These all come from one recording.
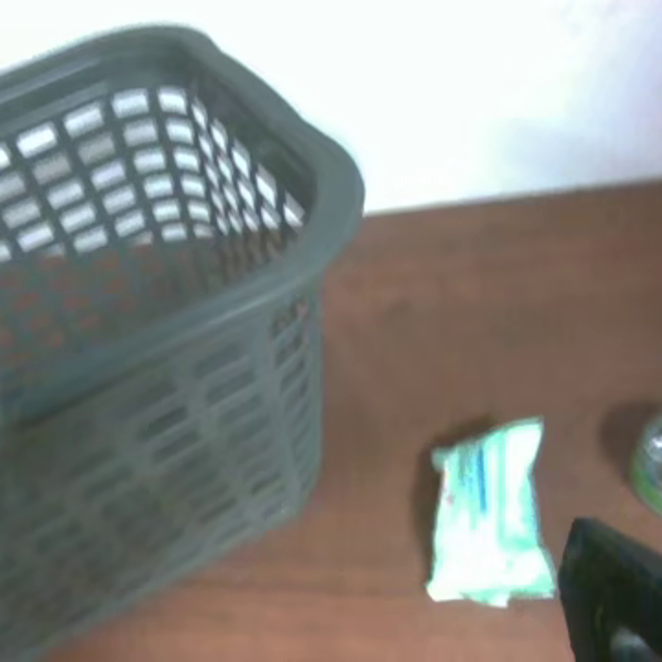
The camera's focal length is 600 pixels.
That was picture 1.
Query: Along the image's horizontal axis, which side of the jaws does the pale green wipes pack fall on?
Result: right
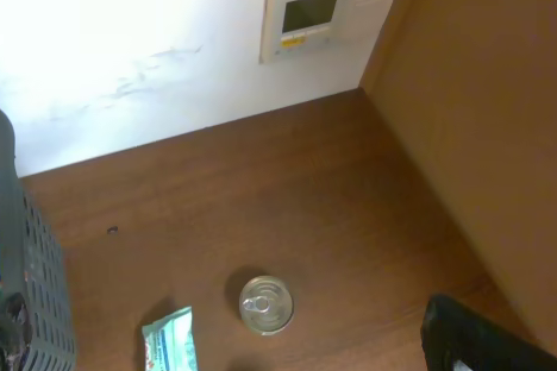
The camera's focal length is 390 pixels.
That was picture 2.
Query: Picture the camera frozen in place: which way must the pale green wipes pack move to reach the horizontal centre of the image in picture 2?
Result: right
